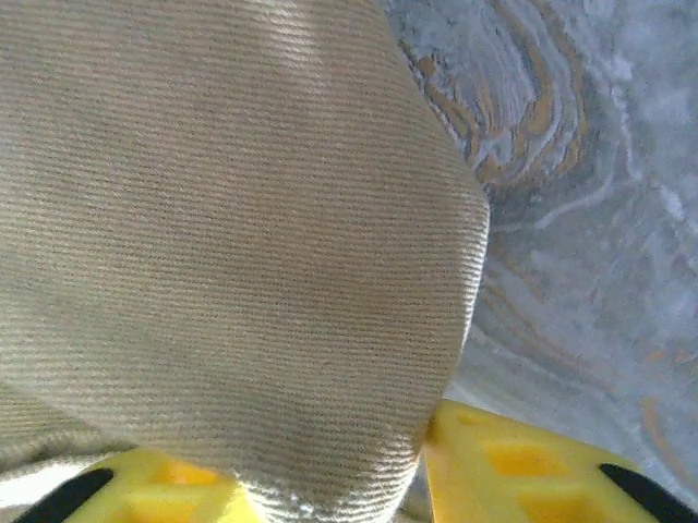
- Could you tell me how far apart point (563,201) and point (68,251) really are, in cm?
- Estimated: 10.8 centimetres.
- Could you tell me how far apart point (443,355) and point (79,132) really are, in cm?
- Estimated: 8.3 centimetres.
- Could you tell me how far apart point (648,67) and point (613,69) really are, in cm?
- Estimated: 0.7 centimetres.
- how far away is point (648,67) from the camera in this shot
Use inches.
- 3.8 inches.
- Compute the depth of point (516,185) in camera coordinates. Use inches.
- 4.3 inches.
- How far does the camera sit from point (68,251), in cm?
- Point (68,251) sits about 7.5 centimetres away.
